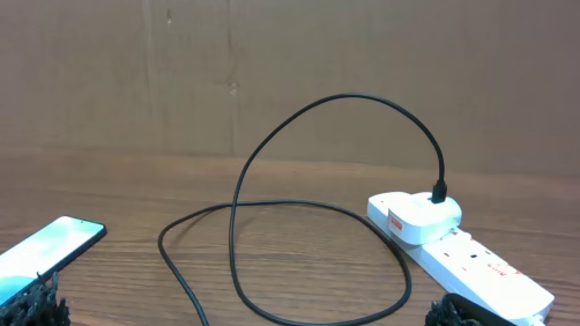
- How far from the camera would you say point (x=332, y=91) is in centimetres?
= 59.6
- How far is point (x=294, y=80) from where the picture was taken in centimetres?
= 59.7
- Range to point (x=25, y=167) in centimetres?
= 59.9
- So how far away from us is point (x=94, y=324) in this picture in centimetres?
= 30.7
